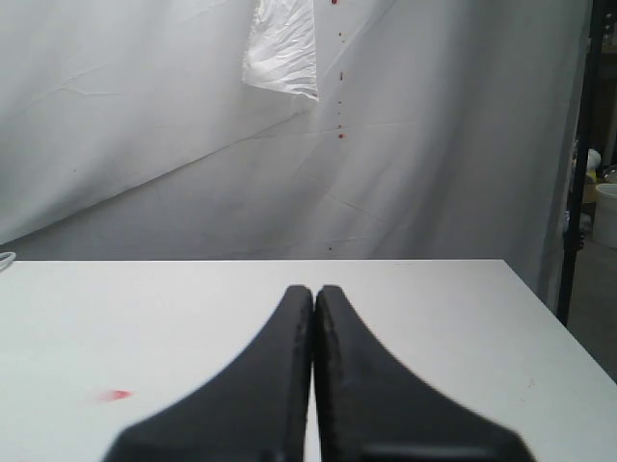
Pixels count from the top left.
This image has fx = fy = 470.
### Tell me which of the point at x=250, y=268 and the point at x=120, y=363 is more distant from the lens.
point at x=250, y=268

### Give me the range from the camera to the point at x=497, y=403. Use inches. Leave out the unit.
16.9

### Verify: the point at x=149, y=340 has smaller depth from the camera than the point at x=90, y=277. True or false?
true

